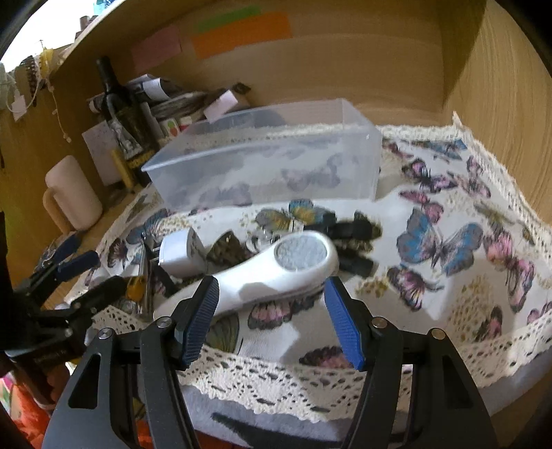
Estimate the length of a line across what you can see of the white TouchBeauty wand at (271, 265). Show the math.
Physical size ≈ 3.6 cm
Edges: (267, 248), (279, 299)
Size in the image = √((279 - 267)² + (299 - 248)²) = 52 px
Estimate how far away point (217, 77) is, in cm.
36.6
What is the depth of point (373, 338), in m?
0.063
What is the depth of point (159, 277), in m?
0.186
